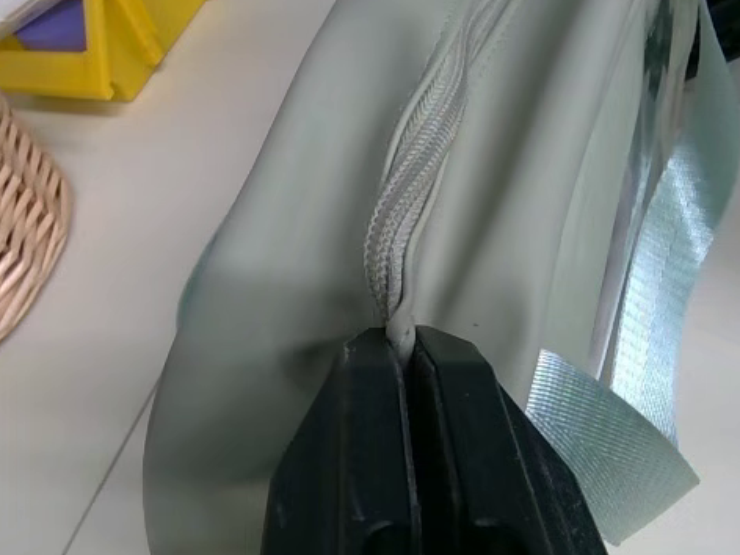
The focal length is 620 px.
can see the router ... NO
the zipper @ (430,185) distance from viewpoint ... 10.6cm
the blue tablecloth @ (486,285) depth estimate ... No blue tablecloth in this image
